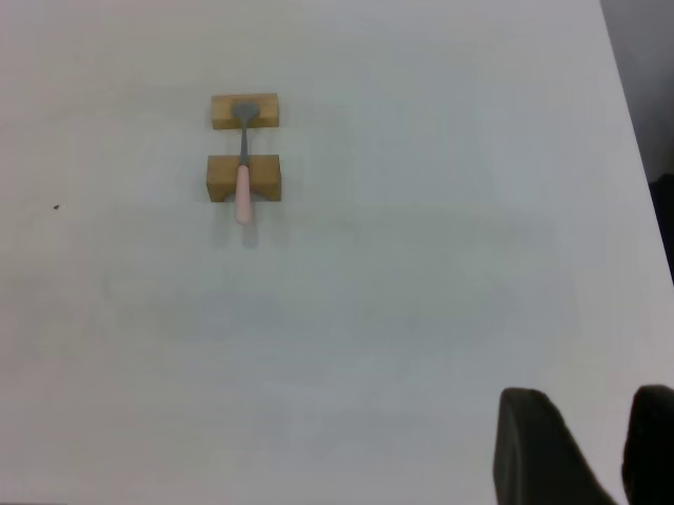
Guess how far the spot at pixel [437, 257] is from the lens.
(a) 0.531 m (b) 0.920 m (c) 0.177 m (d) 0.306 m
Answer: a
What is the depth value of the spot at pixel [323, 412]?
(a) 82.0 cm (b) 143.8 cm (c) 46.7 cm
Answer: c
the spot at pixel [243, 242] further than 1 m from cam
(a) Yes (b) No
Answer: b
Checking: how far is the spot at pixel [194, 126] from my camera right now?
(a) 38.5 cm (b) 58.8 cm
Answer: b
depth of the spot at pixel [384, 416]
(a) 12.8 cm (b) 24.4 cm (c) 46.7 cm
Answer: c
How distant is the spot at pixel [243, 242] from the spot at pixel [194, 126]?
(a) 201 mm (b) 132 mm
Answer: b
